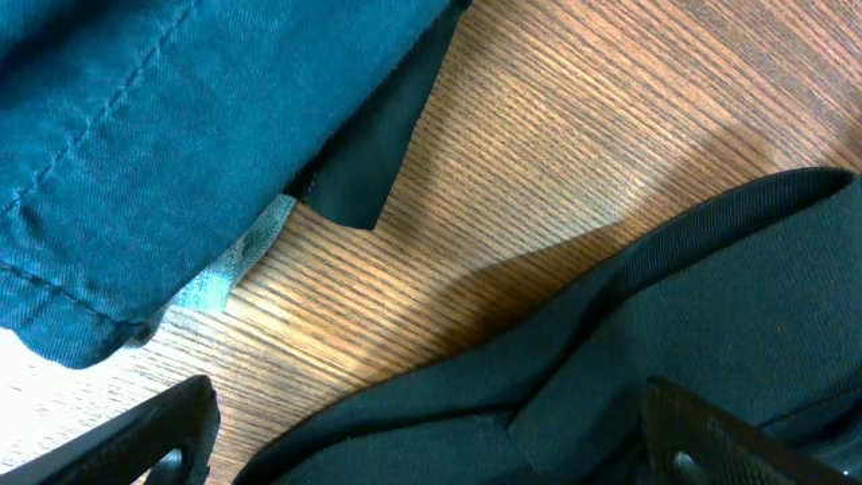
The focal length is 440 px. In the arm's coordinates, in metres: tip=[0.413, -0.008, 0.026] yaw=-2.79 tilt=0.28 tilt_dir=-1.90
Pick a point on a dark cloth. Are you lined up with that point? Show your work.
Dark cloth: pixel (719, 307)
Going straight down, the gripper lands at: (406, 326)
Error right in the picture ≈ 0.094 m
Error up in the picture ≈ 0.006 m
Picture right, in the arm's axes = (cos(yaw), sin(yaw)) = (cos(-2.79), sin(-2.79)) = (-0.939, -0.344)
Picture up, in the arm's axes = (-sin(yaw), cos(yaw)) = (0.344, -0.939)
Move = error right × picture right + error up × picture up = 0.094 × (-0.939, -0.344) + 0.006 × (0.344, -0.939) = (-0.086, -0.038) m
Target = tip + move = (0.413, -0.008) + (-0.086, -0.038) = (0.327, -0.046) m
Distance to move = √((-0.086)² + (-0.038)²) = 0.094 m
Lined up (within 0.02 m)? 0.094 ≥ 0.02, so no
